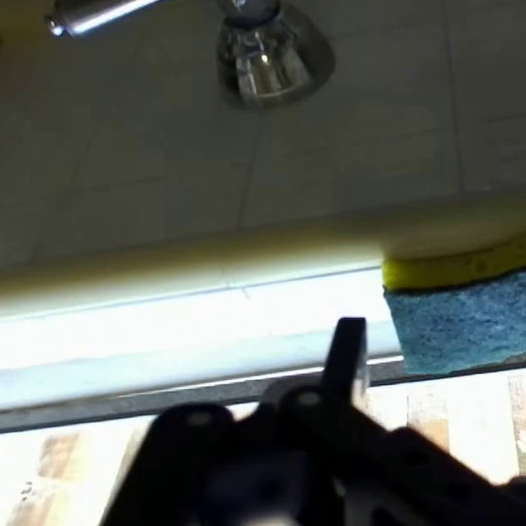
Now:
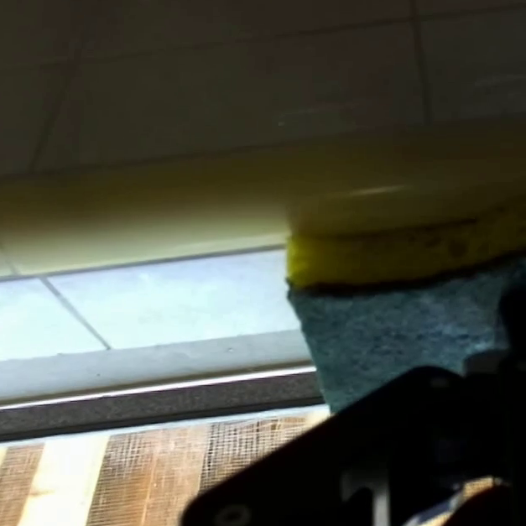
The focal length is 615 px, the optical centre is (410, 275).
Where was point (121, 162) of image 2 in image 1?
[287, 221]
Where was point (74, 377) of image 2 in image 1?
[229, 364]
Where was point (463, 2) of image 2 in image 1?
[486, 112]
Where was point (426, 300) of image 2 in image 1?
[463, 297]
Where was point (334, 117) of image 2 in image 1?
[407, 190]
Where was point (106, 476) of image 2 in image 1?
hidden
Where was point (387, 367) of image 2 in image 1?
[442, 340]
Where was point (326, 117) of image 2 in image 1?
[402, 190]
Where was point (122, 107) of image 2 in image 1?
[284, 188]
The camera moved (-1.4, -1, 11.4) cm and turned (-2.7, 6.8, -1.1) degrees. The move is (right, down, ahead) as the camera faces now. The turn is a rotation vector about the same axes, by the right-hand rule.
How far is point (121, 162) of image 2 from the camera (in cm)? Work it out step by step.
Match in image 1: (287, 221)
Lens distortion: small
Without the rotation = (287, 221) rotated by (2.7, -6.8, 1.1) degrees = (209, 186)
Shift in x = 209 - 121 = 88 px
Pixels from centre = 209 - 410 = -201 px
Depth = (focal length · move right - pixels from centre · move ahead) / shift = (615 · (-1.4) - (-201) · 11.4) / 88 = (-861 - (-2291.4)) / 88 = 1430.4 / 88 = 16.3 cm
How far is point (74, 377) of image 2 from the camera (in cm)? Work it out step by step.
Match in image 1: (229, 364)
Lens distortion: small
Without the rotation = (229, 364) rotated by (2.7, -6.8, 1.1) degrees = (146, 333)
Shift in x = 146 - 74 = 72 px
Pixels from centre = 146 - 410 = -264 px
Depth = (focal length · move right - pixels from centre · move ahead) / shift = (615 · (-1.4) - (-264) · 11.4) / 72 = (-861 - (-3009.6)) / 72 = 2148.6 / 72 = 29.8 cm
